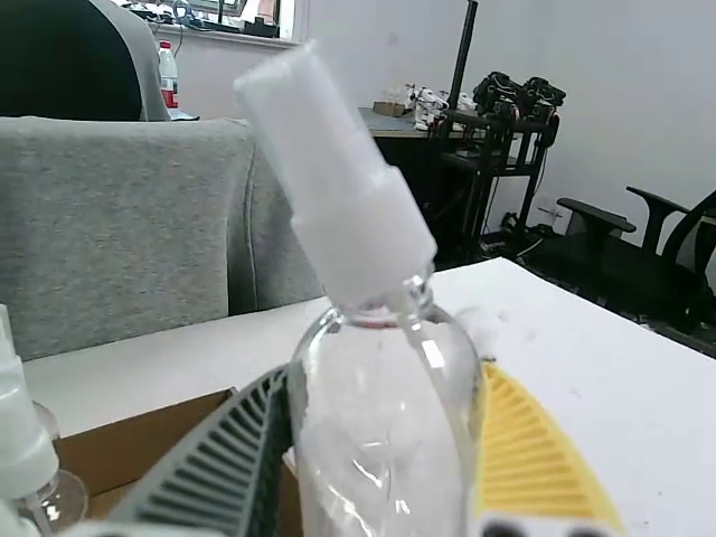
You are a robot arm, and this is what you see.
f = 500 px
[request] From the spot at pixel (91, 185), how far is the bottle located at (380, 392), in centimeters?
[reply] 39.2 cm.
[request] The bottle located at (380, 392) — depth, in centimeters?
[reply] 14.1 cm.
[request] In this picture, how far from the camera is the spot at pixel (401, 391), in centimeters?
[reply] 14.0 cm.
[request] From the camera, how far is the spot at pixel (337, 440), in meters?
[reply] 0.146 m.
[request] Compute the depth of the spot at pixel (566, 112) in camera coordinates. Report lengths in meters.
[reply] 2.494 m.
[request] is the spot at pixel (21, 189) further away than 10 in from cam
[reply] Yes.
